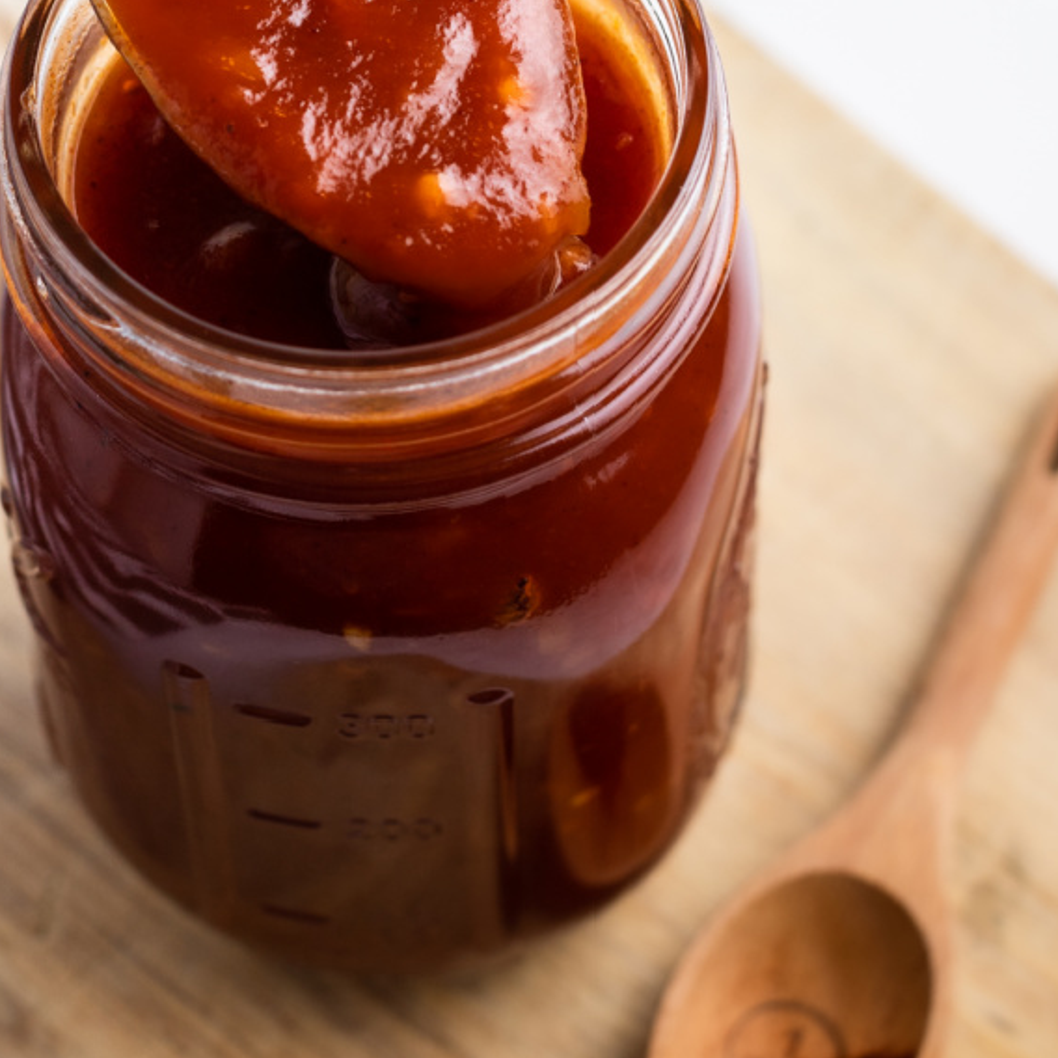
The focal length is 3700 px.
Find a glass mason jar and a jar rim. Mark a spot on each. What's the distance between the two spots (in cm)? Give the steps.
Glass mason jar: at (392, 537), depth ≈ 37.5 cm
Jar rim: at (427, 367), depth ≈ 35.7 cm
Difference across the image ≈ 1.8 cm
Depth difference = 37.5 - 35.7 = 1.8 cm
Total distance = √(difference across the image² + depth difference²) = √(1.8² + 1.8²) = 2.5 cm
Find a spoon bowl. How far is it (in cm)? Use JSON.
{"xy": [785, 1034], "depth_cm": 45.0}
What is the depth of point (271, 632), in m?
0.385
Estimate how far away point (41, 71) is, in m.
0.388
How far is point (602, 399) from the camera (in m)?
0.375
